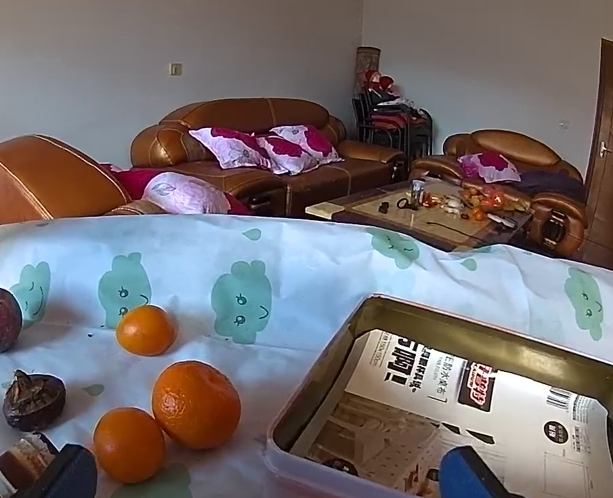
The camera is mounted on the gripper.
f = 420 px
how far is it the point at x=187, y=303 to the point at x=57, y=282
A. 11.9 centimeters
B. 8.5 centimeters
A

Camera distance of the point at x=192, y=228?
A. 69.0 centimeters
B. 32.4 centimeters
C. 47.3 centimeters
B

how far between the point at x=549, y=49 and the point at x=364, y=68
A. 204.1 centimeters
B. 300.8 centimeters
A

Please tell me the depth of the point at x=350, y=341 as seen from the camera.
A. 81.2 centimeters
B. 14.5 centimeters
C. 25.7 centimeters
D. 45.7 centimeters
C

Give an estimate of the distance between the point at x=192, y=228 and the point at x=350, y=341.
A. 27.4 centimeters
B. 15.6 centimeters
B

